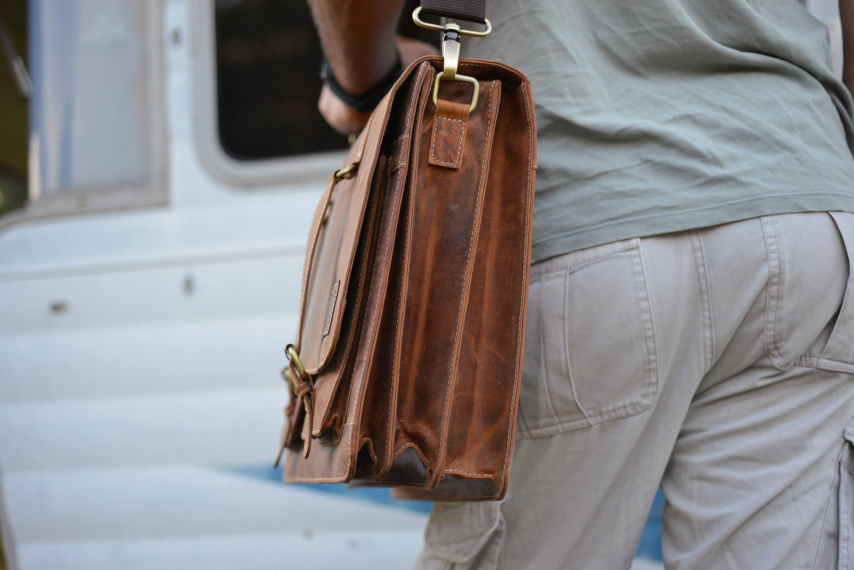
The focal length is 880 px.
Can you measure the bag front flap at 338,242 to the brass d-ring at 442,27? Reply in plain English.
Roughly 169 mm in a straight line.
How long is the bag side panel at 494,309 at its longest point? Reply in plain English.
Probably 271 mm.
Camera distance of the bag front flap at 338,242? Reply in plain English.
Depth: 638 mm.
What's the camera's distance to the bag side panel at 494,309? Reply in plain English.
Roughly 580 mm from the viewpoint.
